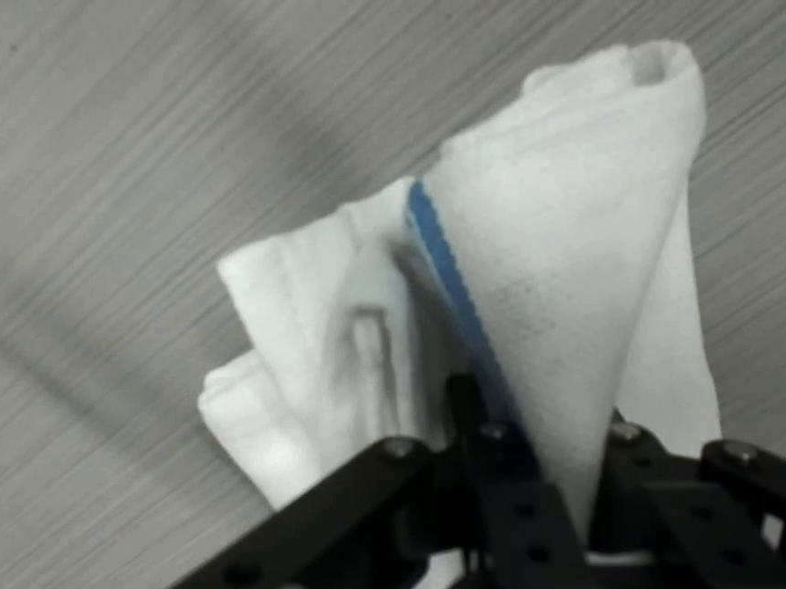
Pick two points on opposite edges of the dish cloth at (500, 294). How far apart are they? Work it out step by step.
Real size ≈ 11.7 cm
Edges: (234, 307), (694, 285)
Size in pixels = √((694 - 234)² + (307 - 285)²) = 461 px
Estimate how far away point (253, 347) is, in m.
0.18
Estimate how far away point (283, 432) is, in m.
0.18
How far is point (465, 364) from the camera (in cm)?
16.3
